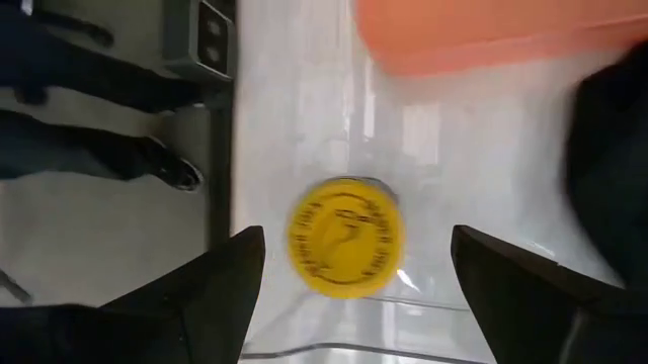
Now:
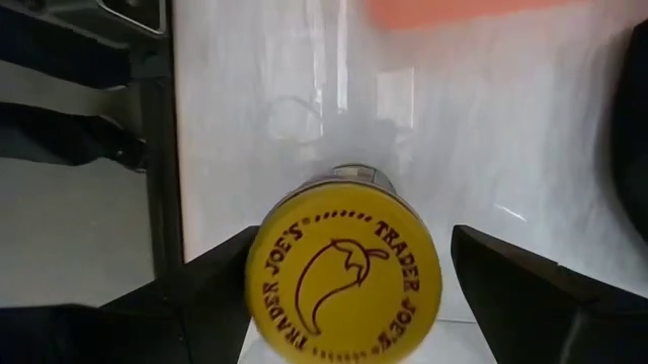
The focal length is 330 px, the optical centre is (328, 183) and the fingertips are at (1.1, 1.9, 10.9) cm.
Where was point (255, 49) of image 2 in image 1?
[296, 89]
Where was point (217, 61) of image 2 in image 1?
[266, 97]
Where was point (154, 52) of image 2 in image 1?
[219, 89]
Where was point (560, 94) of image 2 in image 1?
[527, 130]
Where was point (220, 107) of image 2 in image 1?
[267, 131]
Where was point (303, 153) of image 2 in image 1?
[332, 168]
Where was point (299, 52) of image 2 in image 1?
[330, 92]
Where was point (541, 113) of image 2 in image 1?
[512, 144]
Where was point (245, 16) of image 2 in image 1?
[290, 66]
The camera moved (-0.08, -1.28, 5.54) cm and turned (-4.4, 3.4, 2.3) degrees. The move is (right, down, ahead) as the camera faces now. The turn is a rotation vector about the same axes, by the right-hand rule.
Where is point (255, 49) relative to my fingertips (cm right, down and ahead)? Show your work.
Match in image 1: (296, 89)
Lens distortion: small
Corrected for the turn = (296, 89) rotated by (4.4, -3.4, -2.3) degrees = (271, 62)
Shift in x = 271 − 255 = 16 px
Pixels from centre = 271 − 328 = -57 px
Depth = (focal length × move right − pixels from centre × move ahead) ÷ shift = (330 × (-0.08) − (-57) × 5.54) ÷ 16 = (-26.4 − (-315.78)) ÷ 16 = 289.38 ÷ 16 = 18.1 cm
Right of the camera ≈ -4.0 cm
Down from the camera ≈ -7.5 cm
From the fingertips = (right, down, depth) − fingertips = (-4.0, -7.5, 18.1) − (1.1, 1.9, 10.9) = (-5.1, -9.4, 7.2) cm
Between the fingers? no
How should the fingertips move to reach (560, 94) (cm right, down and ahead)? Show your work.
Match in image 1: (527, 130)
Lens distortion: small
Corrected for the turn = (527, 130) rotated by (4.4, -3.4, -2.3) degrees = (501, 98)
Shift in x = 501 − 560 = -59 px
Pixels from centre = 501 − 328 = 173 px
Depth = (focal length × move right − pixels from centre × move ahead) ÷ shift = (330 × (-0.08) − 173 × 5.54) ÷ (-59) = (-26.4 − 958.42) ÷ (-59) = -984.82 ÷ (-59) = 16.7 cm
Right of the camera ≈ 11.9 cm
Down from the camera ≈ -4.6 cm
From the fingertips = (right, down, depth) − fingertips = (11.9, -4.6, 16.7) − (1.1, 1.9, 10.9) = (10.8, -6.5, 5.8) cm
Between the fingers? no
